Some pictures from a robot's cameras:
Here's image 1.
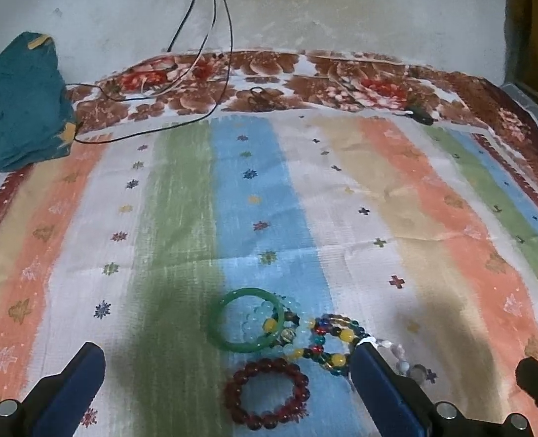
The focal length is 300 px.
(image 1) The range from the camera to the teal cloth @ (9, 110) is 52 cm.
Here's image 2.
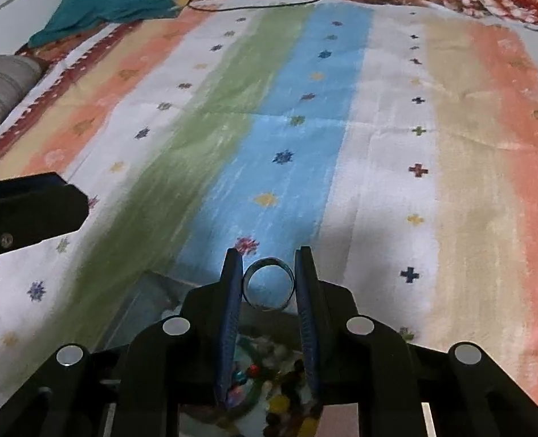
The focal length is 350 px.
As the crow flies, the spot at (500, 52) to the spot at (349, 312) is 61 cm.
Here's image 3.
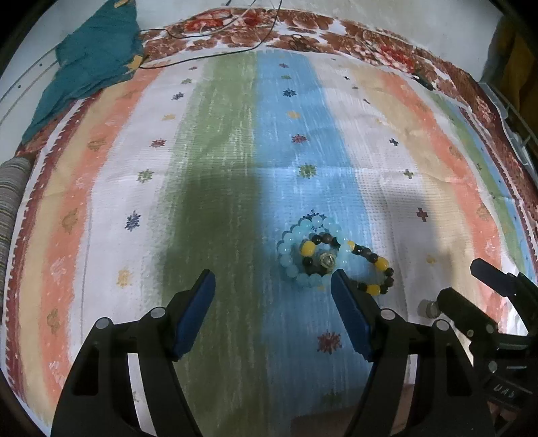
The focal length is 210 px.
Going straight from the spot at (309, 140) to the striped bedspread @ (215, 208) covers 15 cm.
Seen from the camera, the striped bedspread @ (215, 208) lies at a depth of 20 cm.
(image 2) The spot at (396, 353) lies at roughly 7 cm from the camera.
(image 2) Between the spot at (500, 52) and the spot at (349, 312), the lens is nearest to the spot at (349, 312).
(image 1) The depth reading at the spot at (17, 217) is 39 cm.
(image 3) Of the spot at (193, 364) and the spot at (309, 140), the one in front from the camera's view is the spot at (193, 364).
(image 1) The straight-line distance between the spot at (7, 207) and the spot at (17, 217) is 6 cm.
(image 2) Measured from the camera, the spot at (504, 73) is 42 cm away.
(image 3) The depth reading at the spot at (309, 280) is 17 cm.
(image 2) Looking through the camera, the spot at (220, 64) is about 51 cm away.
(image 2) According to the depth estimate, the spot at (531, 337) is 21 cm from the camera.
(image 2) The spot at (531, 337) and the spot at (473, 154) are 20 cm apart.
